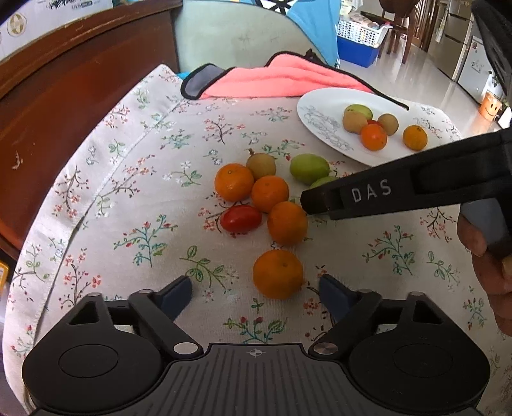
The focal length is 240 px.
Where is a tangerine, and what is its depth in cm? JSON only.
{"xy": [233, 182], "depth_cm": 18.7}
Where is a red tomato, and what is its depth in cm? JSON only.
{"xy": [240, 218], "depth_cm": 17.5}
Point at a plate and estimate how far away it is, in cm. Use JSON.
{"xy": [320, 108], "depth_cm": 28.9}
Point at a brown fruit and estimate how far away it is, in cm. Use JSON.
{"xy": [354, 120], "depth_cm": 24.4}
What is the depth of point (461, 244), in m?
0.18
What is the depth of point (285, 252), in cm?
15.1
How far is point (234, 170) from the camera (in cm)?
19.0
